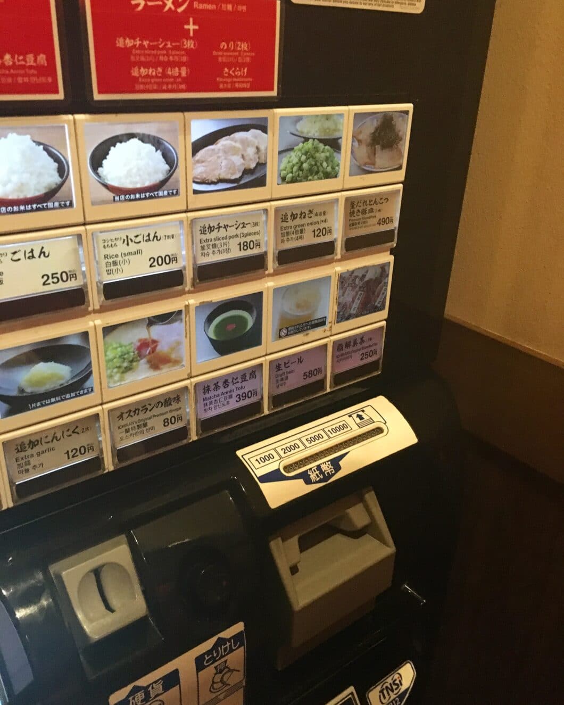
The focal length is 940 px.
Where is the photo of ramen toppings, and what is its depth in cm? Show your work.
Location: (143, 348)
Endpoints: (106, 364), (183, 330)
Size in pixels = √((183 − 106)² + (364 − 330)²) = 84 px
True size ≈ 5.6 cm
Depth = focal length × true size / size in pixels = 940 × 5.6 / 84 = 62.7 cm
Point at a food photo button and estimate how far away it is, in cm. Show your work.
Location: (132, 165)
Endpoints: (81, 164), (182, 166)
Size in pixels = √((182 − 81)² + (166 − 164)²) = 101 px
True size ≈ 6.2 cm
Depth = focal length × true size / size in pixels = 940 × 6.2 / 101 = 57.7 cm
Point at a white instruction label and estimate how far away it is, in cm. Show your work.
Location: (325, 450)
Endpoints: (254, 477), (405, 420)
Size in pixels = √((405 − 254)² + (477 − 420)²) = 161 px
True size ≈ 12.1 cm
Depth = focal length × true size / size in pixels = 940 × 12.1 / 161 = 70.6 cm
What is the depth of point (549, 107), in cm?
87.9
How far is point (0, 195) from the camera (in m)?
0.538
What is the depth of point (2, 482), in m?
0.595
